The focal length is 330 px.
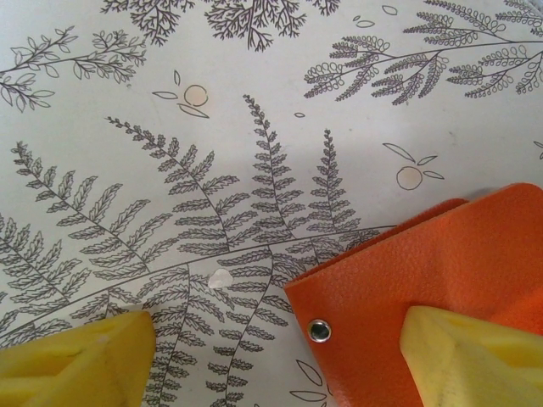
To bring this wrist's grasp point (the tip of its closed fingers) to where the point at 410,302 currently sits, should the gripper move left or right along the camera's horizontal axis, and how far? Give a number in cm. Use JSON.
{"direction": "right", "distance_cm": 3.6}

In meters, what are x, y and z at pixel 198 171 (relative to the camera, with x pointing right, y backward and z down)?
(-0.024, -0.103, -0.010)

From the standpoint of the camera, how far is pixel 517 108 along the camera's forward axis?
0.11 metres

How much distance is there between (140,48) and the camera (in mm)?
106

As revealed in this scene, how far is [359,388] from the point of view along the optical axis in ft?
0.31

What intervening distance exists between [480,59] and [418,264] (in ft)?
0.25

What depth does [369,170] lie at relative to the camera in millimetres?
106

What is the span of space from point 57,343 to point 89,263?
3.0 centimetres

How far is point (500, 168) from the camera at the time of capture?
0.358 feet

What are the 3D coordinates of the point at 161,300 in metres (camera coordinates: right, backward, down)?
(-0.034, -0.099, 0.029)

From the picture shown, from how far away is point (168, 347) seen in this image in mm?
98

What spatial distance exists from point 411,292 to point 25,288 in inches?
4.42

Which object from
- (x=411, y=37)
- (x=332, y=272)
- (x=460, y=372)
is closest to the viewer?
(x=460, y=372)

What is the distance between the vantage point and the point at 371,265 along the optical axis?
0.09 metres

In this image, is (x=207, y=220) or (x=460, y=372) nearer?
(x=460, y=372)

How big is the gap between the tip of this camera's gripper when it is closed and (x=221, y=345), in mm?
20

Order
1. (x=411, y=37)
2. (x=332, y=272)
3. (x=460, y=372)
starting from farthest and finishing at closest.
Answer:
(x=411, y=37) → (x=332, y=272) → (x=460, y=372)

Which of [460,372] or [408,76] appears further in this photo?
[408,76]

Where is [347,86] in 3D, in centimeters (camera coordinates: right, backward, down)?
(2.4, -10.9, -3.9)

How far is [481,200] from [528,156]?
34 millimetres

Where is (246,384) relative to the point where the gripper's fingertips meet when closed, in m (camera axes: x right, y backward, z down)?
(-0.010, -0.004, 0.020)

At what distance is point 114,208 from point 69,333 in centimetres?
3.7

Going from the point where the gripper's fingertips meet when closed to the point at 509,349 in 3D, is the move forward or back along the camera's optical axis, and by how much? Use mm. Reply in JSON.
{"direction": "back", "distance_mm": 24}

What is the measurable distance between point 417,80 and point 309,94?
0.04 meters

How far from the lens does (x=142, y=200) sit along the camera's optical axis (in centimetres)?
10.1

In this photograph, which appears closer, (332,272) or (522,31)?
(332,272)

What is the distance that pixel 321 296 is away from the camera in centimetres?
9.1
